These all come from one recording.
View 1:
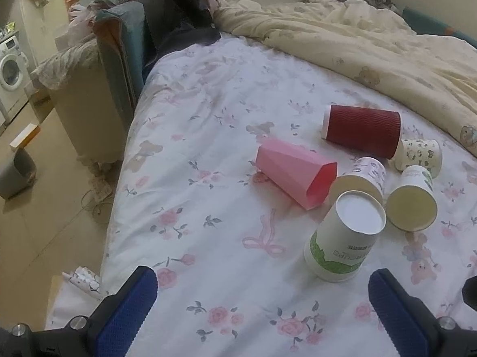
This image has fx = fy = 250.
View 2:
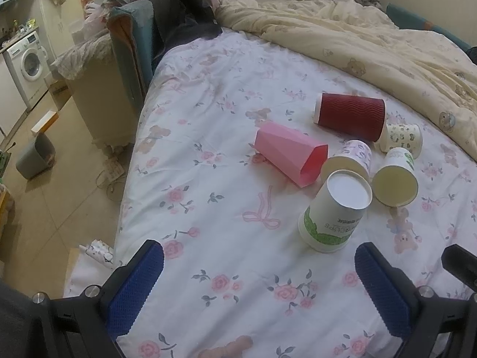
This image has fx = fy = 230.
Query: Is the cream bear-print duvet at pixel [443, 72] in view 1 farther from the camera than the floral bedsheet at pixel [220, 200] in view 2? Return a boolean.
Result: True
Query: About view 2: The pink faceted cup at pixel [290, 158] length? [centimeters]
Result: ~10.4 centimeters.
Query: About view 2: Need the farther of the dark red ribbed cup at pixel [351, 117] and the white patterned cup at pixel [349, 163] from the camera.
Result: The dark red ribbed cup.
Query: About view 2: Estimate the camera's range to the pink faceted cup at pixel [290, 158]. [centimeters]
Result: ~28.5 centimeters.
